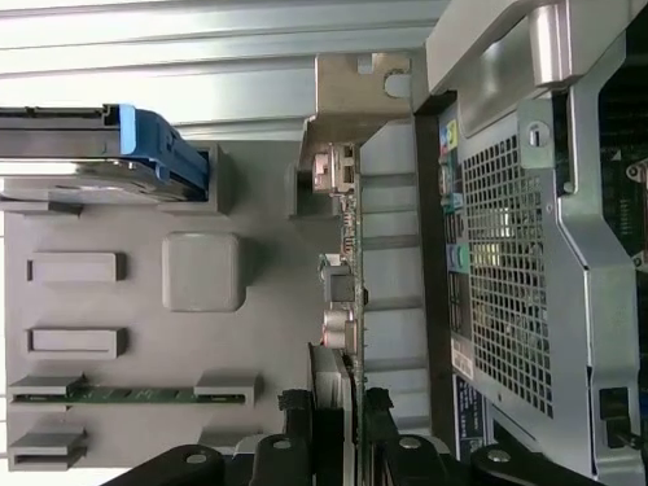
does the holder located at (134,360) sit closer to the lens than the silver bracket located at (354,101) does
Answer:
No
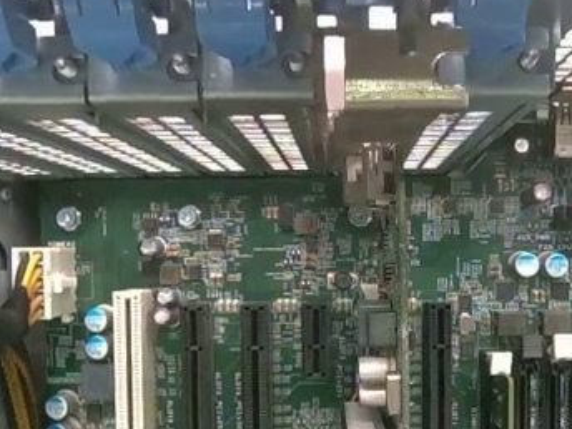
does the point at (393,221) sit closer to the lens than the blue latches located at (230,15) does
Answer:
No
